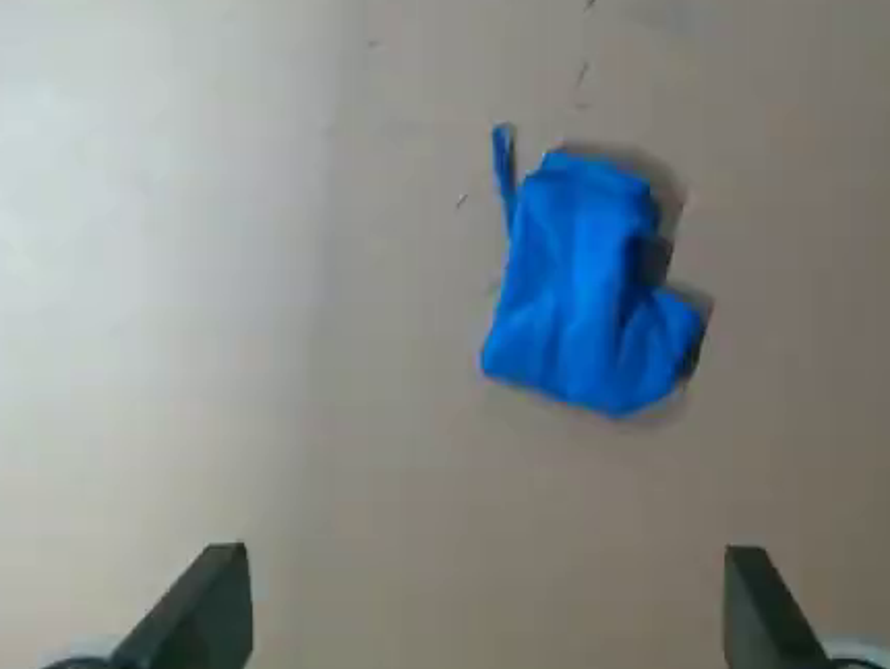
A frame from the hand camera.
Prompt: what's the side-to-side gap from the fingers to the blue cloth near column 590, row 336
[A] left by 3.9 centimetres
[B] right by 3.9 centimetres
Response: B

Prompt: Camera-to-blue cloth range?
[A] 46.2 centimetres
[B] 271.7 centimetres
[C] 83.4 centimetres
[D] 150.6 centimetres
Response: A

